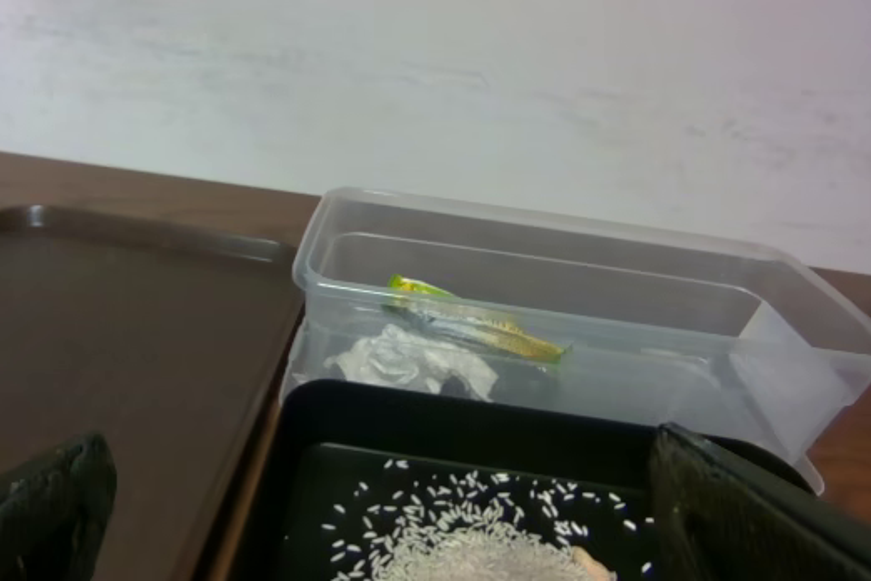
How far is the black tray at (352, 424) from the end effector fingertips? Give it in cm. -> 21.5 cm
